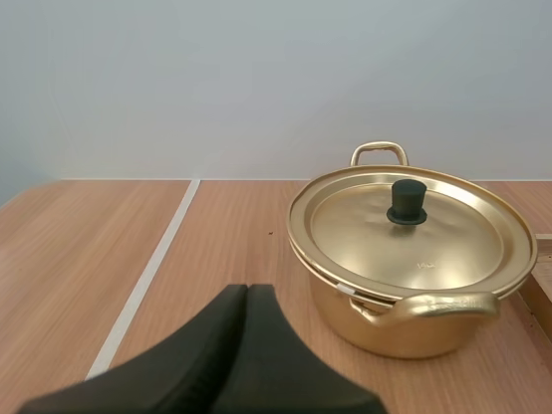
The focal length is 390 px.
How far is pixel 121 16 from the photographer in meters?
0.410

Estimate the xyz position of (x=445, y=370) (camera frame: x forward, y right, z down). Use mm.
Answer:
(252, 113, 109)

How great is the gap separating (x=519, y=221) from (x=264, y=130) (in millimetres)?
291

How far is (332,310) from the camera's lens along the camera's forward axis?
26.3cm

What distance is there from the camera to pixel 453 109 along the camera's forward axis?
17.07 inches

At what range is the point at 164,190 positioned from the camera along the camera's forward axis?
48.6 cm

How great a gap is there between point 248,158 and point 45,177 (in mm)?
278

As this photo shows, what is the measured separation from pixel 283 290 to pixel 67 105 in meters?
0.350

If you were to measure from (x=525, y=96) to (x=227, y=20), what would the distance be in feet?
1.106

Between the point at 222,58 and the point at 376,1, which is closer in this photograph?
the point at 376,1

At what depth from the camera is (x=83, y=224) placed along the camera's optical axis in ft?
1.396

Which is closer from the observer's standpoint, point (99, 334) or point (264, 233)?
point (99, 334)

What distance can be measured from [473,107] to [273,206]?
25.5cm

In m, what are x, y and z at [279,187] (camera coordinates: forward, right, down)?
(0.483, 0.005, -0.024)

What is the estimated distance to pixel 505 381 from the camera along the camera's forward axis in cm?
24.3

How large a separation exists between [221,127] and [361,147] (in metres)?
0.188

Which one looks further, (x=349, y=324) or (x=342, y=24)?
(x=342, y=24)

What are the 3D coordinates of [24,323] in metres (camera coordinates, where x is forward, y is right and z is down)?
(0.303, -0.193, 0.090)

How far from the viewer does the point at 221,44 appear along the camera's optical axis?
418mm

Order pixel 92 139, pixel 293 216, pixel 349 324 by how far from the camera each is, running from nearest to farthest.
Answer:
pixel 349 324 < pixel 293 216 < pixel 92 139

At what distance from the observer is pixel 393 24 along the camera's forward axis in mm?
392

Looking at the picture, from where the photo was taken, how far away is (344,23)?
0.396 m

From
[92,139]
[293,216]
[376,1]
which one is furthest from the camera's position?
[92,139]
